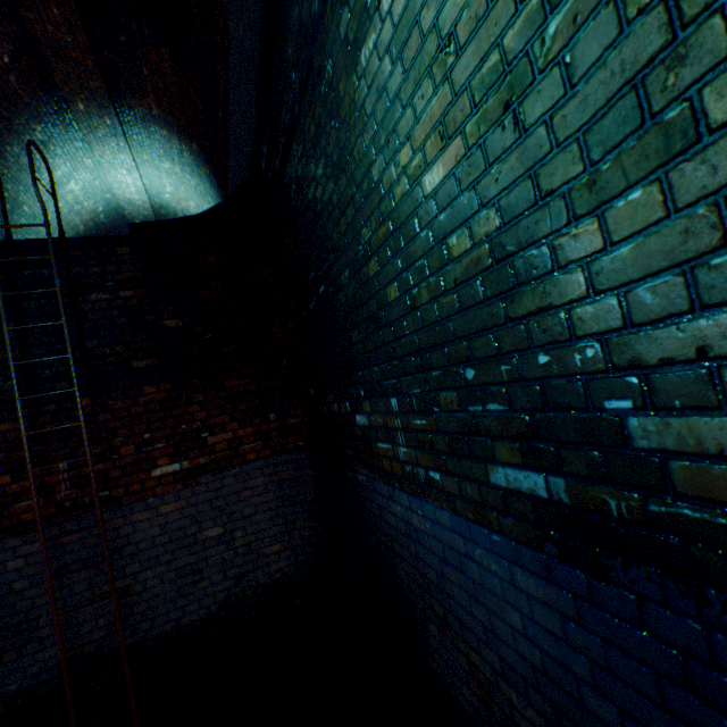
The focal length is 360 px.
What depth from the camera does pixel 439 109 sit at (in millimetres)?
1251

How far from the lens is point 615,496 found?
918 millimetres

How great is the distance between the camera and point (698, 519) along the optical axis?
75 centimetres

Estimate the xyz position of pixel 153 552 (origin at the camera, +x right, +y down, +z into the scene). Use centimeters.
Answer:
(-208, 188, 361)

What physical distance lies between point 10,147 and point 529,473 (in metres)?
11.1

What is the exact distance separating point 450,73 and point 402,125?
32 centimetres

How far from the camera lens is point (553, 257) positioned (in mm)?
952

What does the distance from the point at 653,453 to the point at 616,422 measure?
0.10m

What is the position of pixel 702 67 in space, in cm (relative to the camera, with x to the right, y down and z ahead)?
(56, -49, 60)

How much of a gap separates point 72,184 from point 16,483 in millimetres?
9482

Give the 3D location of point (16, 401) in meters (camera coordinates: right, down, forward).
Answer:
(-3.01, 0.33, 3.15)

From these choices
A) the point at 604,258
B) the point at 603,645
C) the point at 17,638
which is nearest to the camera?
the point at 604,258

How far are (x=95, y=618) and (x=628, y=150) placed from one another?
4914mm

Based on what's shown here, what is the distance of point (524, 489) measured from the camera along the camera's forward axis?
121 centimetres

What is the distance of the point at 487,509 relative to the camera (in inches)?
55.6

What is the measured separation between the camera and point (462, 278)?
1.30 metres

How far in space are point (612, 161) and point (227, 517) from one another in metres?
4.21

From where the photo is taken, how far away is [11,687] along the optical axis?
314 centimetres

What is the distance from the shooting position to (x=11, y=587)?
321 cm

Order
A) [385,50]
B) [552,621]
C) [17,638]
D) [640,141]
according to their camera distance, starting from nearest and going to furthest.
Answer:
[640,141]
[552,621]
[385,50]
[17,638]

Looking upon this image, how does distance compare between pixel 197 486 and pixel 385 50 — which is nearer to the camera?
pixel 385 50

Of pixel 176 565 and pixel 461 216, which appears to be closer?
pixel 461 216

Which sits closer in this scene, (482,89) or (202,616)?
(482,89)
